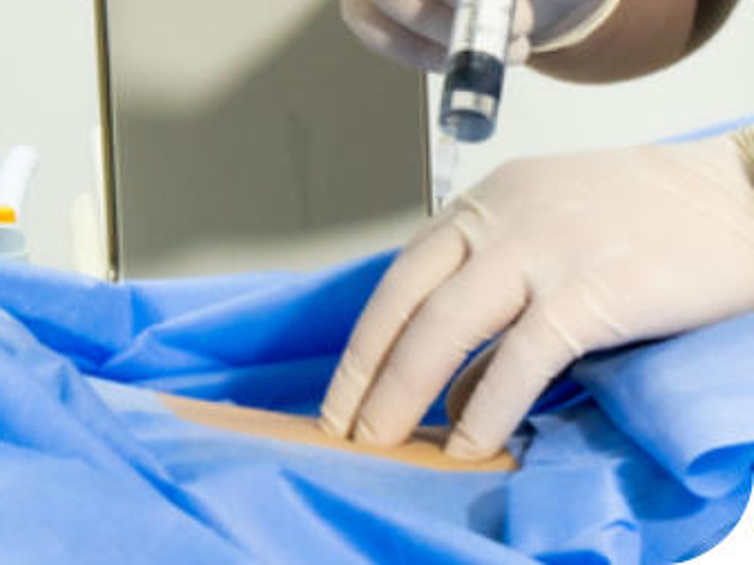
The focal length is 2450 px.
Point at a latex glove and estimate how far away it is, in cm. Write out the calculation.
Pixel: (545, 282)
Edge pixels: (322, 412), (750, 175)
Apparent span = sqrt((750 - 322)**2 + (412 - 175)**2) = 489 px
Real span ~ 18.4 cm
Distance from the camera = focal length * real span / apparent span = 2450 * 18.4 / 489 = 92.2 cm
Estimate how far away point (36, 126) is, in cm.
132.7
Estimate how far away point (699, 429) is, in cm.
81.0
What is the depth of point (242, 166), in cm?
105.2
